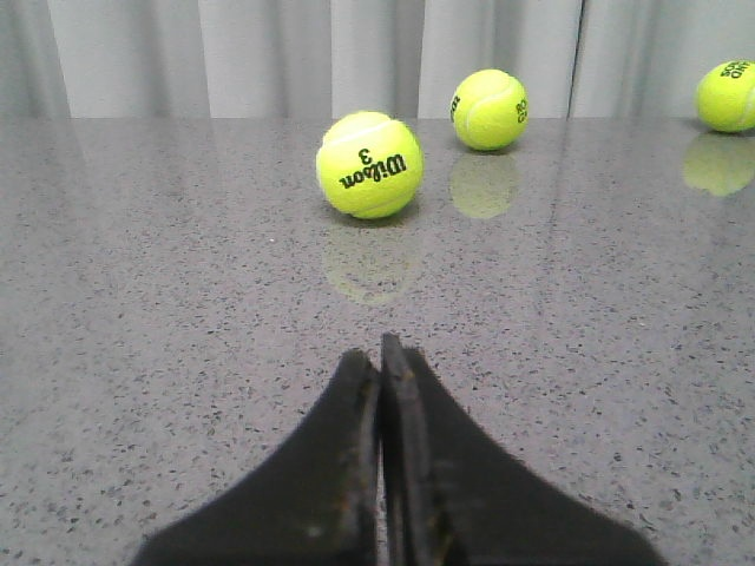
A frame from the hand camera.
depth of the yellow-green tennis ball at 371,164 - 0.363 metres
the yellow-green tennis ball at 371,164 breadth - 0.070 metres
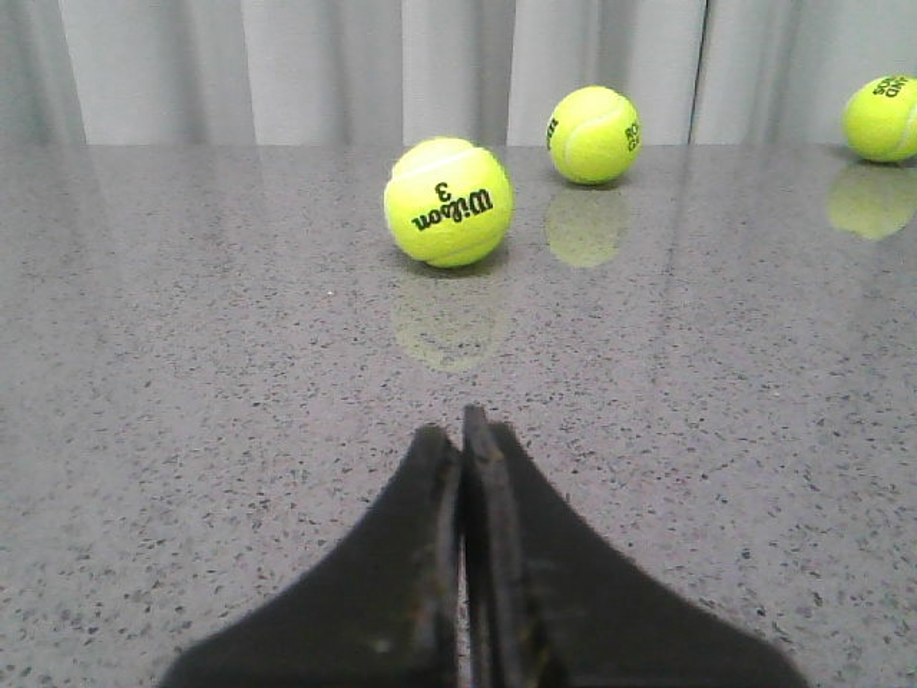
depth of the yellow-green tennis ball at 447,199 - 0.365 metres
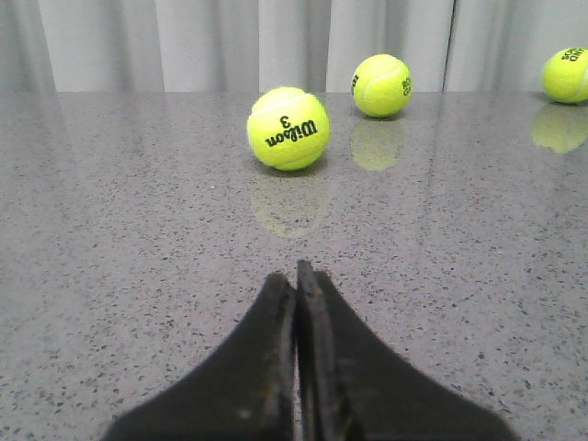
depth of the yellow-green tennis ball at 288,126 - 0.363 metres
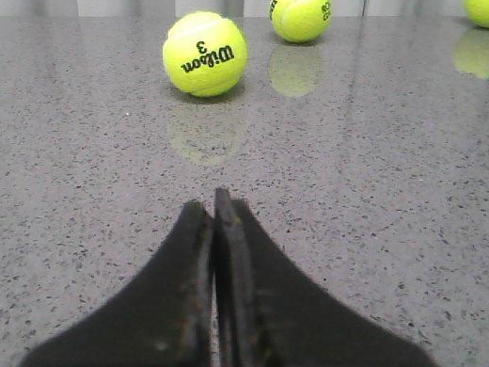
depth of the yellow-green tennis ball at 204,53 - 0.364 metres
